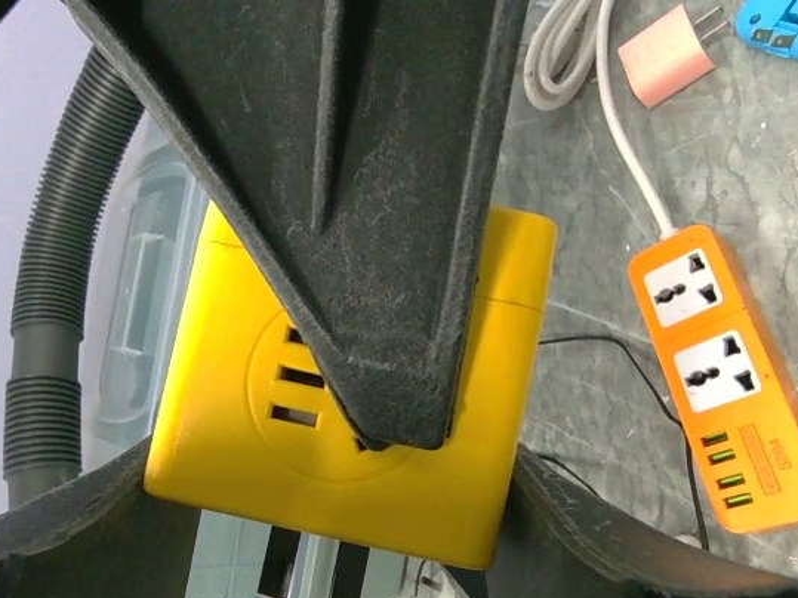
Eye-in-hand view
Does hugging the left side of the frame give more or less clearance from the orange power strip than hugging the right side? more
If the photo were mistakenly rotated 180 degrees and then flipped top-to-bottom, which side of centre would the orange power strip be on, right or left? left
